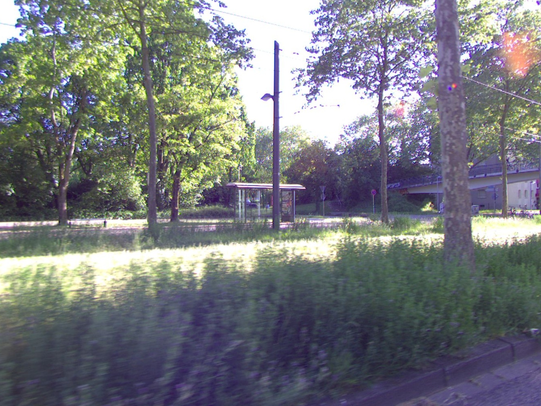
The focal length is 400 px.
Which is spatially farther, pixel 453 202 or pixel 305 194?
pixel 305 194

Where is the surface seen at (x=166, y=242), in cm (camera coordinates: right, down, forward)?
(-311, 113, 1169)

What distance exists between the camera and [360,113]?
70559mm

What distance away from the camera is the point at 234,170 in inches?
1639

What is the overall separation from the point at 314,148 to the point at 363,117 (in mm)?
22363

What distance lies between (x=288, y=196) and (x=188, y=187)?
10142 mm

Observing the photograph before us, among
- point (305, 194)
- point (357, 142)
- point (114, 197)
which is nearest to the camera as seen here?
point (114, 197)

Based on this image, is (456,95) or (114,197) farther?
(114,197)

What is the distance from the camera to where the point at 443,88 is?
17.6 ft

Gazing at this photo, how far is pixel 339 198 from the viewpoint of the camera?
63.5m

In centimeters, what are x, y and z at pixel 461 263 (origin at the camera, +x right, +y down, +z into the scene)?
(196, 60, 437)

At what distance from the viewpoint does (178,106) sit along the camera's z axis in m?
26.7

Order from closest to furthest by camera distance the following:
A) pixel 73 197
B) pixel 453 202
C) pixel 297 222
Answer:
pixel 453 202 → pixel 297 222 → pixel 73 197

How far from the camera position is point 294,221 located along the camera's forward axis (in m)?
17.2

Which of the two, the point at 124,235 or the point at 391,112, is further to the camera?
the point at 391,112

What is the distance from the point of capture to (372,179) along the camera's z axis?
59666 mm

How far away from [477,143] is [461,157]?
6499cm

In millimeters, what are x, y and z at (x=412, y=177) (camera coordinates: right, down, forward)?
(21663, -3832, 63917)

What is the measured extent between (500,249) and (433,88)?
14.2ft

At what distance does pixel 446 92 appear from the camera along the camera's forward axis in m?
5.34

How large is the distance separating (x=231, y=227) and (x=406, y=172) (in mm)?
54366

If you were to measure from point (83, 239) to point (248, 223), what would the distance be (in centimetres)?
697

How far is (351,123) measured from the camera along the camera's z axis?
67990mm
